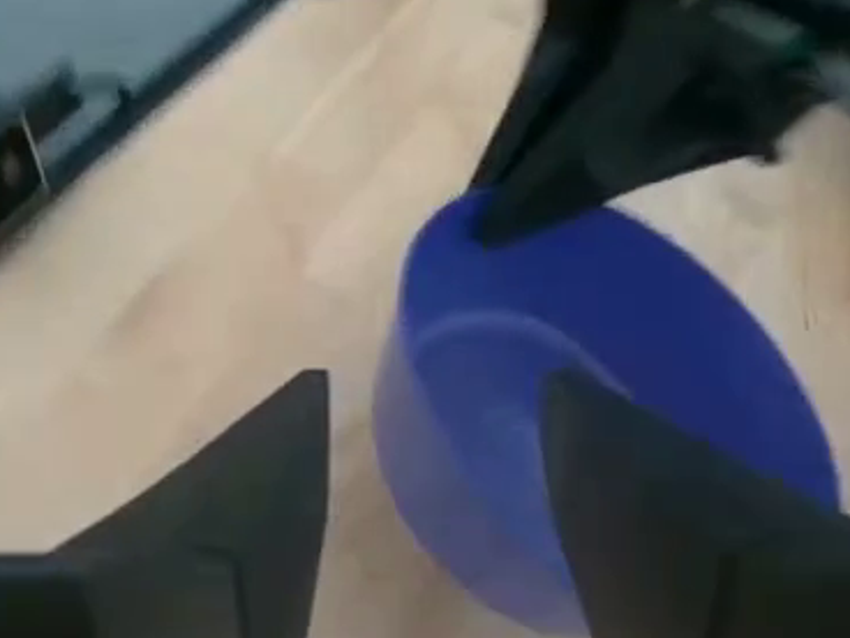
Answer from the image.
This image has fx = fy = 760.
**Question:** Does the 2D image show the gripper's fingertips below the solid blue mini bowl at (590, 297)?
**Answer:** yes

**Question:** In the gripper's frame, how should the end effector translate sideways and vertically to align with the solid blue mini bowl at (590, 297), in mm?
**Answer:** right 53 millimetres, down 28 millimetres

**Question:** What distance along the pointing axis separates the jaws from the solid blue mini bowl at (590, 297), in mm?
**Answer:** 108 millimetres

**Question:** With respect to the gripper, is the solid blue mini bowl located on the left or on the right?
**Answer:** right

